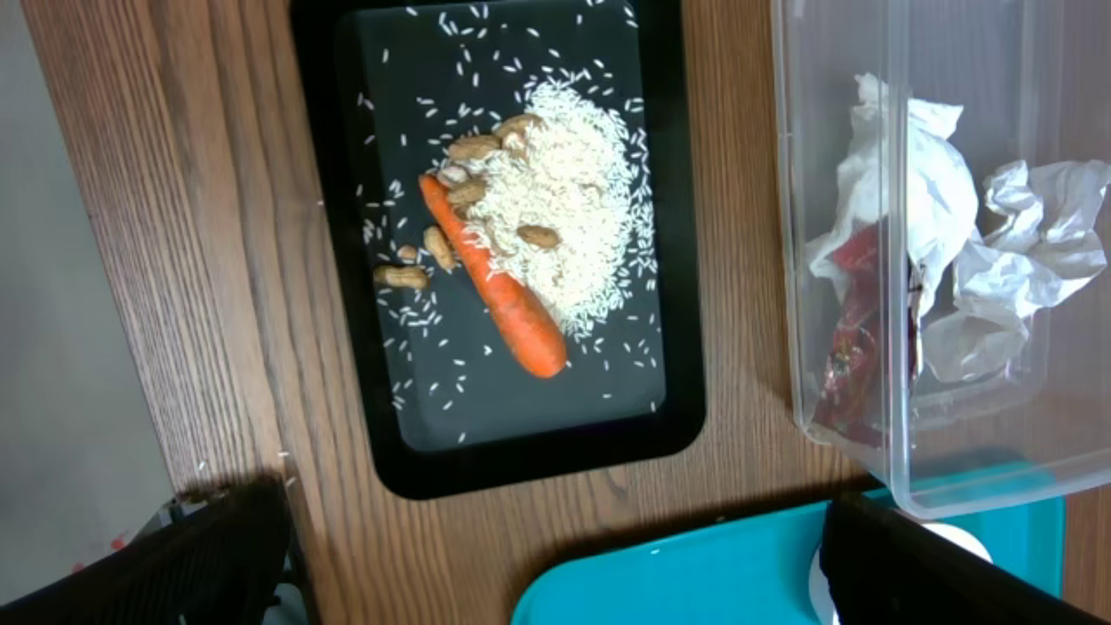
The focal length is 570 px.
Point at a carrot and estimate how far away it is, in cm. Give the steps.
Position in the image: (530, 332)
Endpoints: (425, 176), (556, 372)
Span in pixels = √((556 - 425)² + (372 - 176)²) = 236 px
Physical span ≈ 12.8 cm
Distance from the camera = focal length × physical span / span in pixels = 570 × 12.8 / 236 = 30.9 cm
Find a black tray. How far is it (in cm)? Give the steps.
Position in the image: (615, 414)
Endpoints: (336, 250), (692, 226)
Span in pixels = √((692 - 336)² + (250 - 226)²) = 357 px
Physical span ≈ 20.4 cm
Distance from the camera = focal length × physical span / span in pixels = 570 × 20.4 / 357 = 32.6 cm
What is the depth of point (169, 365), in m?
0.303
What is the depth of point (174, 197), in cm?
28.9
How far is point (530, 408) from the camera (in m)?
0.343
